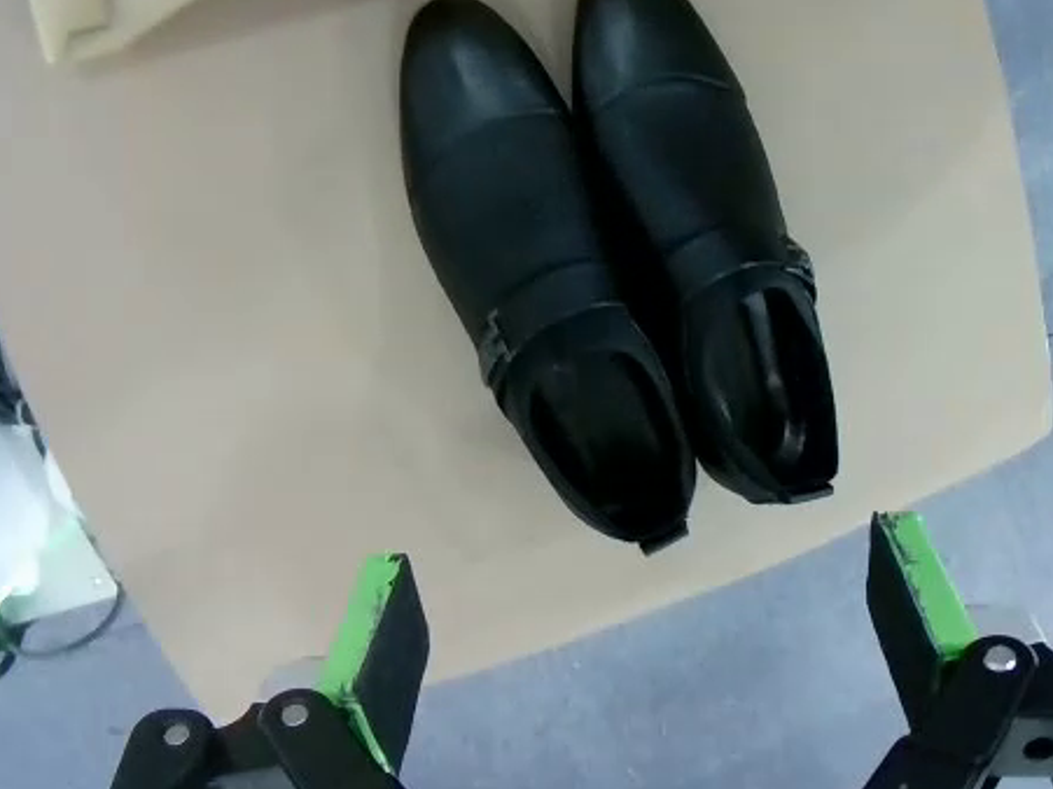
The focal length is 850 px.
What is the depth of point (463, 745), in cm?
152.3
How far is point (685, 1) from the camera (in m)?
0.39
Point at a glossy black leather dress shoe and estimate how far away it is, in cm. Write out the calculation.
Pixel: (498, 201)
Edge pixels: (429, 5), (632, 539)
Span in pixels = sqrt((632 - 429)**2 + (539 - 5)**2) = 571 px
Real span ~ 25.9 cm
Depth = focal length * real span / span in pixels = 850 * 25.9 / 571 = 38.6 cm
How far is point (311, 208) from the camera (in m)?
0.40
